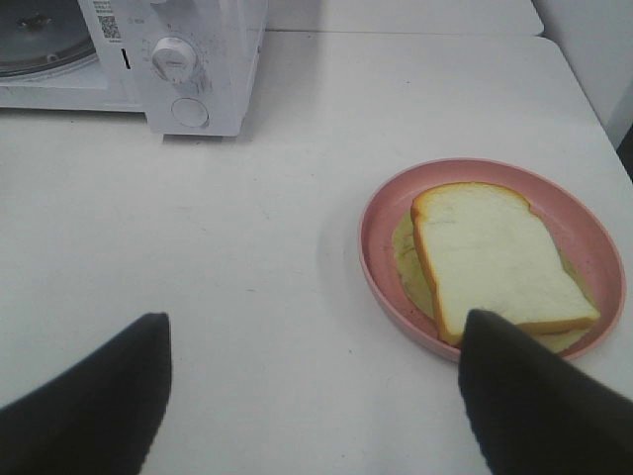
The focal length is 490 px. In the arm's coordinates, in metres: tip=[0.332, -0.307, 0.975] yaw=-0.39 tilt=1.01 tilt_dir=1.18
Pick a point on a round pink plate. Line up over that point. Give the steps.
Round pink plate: pixel (376, 252)
Going straight down, the gripper lands: below the picture
Error right in the picture ≈ 0.059 m
Error up in the picture ≈ 0.184 m
Picture right, in the arm's axes = (cos(yaw), sin(yaw)) = (cos(-0.39), sin(-0.39)) = (0.925, -0.380)
Picture up, in the arm's axes = (-sin(yaw), cos(yaw)) = (0.380, 0.925)
Move = error right * picture right + error up * picture up = 0.059 * (0.925, -0.380) + 0.184 * (0.380, 0.925) = (0.124, 0.148) m
Goal = tip + move = (0.332, -0.307) + (0.124, 0.148) = (0.456, -0.159) m
Length of the move = sqrt(0.124^2 + 0.148^2) = 0.193 m
Lined up before moving (within 0.02 m)? 0.193 >= 0.02, so no
